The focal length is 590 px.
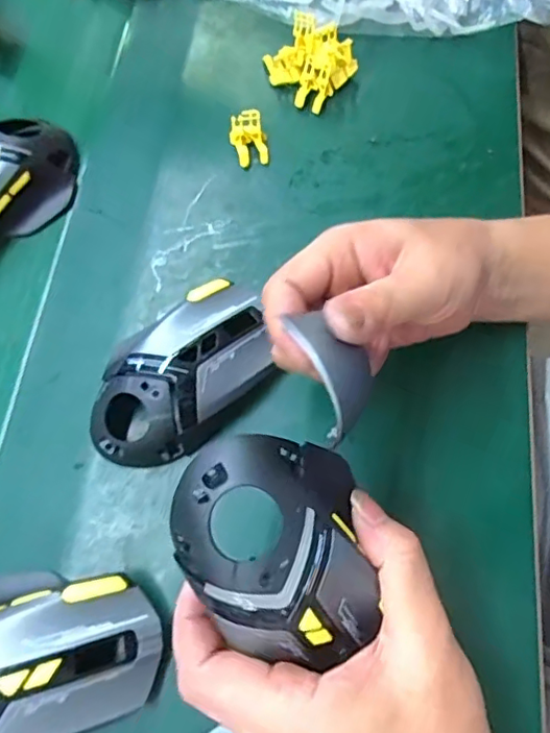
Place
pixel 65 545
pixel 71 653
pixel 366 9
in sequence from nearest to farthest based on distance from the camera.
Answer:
pixel 71 653 < pixel 65 545 < pixel 366 9

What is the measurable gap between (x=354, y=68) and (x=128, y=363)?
26.7cm

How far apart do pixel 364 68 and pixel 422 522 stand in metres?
0.322

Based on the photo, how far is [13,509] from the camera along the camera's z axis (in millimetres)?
345

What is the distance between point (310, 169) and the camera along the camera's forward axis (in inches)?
15.64

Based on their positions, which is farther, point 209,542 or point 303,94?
point 303,94

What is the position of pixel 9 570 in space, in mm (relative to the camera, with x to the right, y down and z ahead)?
(-129, 99, 333)

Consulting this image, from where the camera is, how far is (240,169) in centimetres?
39.7

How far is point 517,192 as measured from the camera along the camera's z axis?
1.251 feet

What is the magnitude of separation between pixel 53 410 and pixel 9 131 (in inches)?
7.34

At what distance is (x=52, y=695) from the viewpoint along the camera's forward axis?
0.958 feet

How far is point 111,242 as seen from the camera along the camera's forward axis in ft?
1.274

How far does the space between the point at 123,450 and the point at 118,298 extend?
0.094m

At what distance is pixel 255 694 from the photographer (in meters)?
0.232

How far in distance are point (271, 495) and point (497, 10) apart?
40.4cm

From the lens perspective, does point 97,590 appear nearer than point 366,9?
Yes

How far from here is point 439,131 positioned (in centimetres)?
39.8

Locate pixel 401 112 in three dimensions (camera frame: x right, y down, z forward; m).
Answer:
(0.092, -0.187, 0.402)

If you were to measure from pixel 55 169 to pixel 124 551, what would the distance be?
247 millimetres

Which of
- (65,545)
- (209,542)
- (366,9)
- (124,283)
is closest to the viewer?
(209,542)

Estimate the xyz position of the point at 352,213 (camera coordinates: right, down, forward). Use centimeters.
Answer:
(5.3, -10.5, 38.5)

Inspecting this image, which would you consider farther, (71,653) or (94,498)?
(94,498)

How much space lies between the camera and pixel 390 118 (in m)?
0.402
